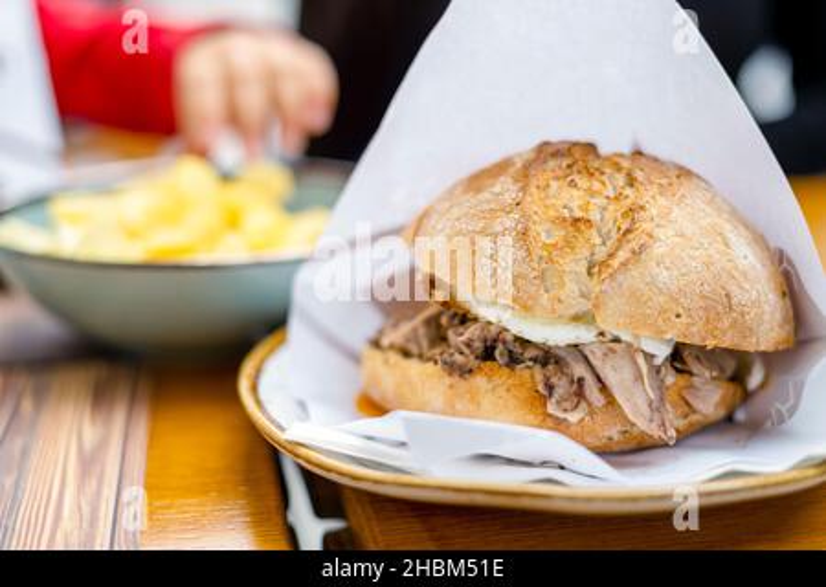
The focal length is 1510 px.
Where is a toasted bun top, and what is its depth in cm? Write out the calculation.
Location: (610, 250)
Edge pixels: (430, 206), (786, 290)
Size in the image = √((786 − 430)² + (290 − 206)²) = 366 px
True size ≈ 10.9 cm
Distance from the camera = focal length × true size ÷ size in the image = 1510 × 10.9 ÷ 366 = 45.0 cm
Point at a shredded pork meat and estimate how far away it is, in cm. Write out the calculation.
Location: (568, 367)
Edge pixels: (380, 331), (718, 397)
Size in the image = √((718 − 380)² + (397 − 331)²) = 344 px
True size ≈ 10.4 cm
Distance from the camera = focal length × true size ÷ size in the image = 1510 × 10.4 ÷ 344 = 45.7 cm
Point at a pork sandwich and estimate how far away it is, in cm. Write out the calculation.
Location: (586, 301)
Edge pixels: (377, 334), (784, 287)
Size in the image = √((784 − 377)² + (334 − 287)²) = 410 px
True size ≈ 12.3 cm
Distance from the camera = focal length × true size ÷ size in the image = 1510 × 12.3 ÷ 410 = 45.3 cm
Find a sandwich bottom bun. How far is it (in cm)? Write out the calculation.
Location: (524, 402)
Edge pixels: (362, 376), (729, 413)
Size in the image = √((729 − 362)² + (413 − 376)²) = 369 px
True size ≈ 11.1 cm
Distance from the camera = focal length × true size ÷ size in the image = 1510 × 11.1 ÷ 369 = 45.4 cm
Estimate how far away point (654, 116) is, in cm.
48.6
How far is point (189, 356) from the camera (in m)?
0.578
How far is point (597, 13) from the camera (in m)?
0.471
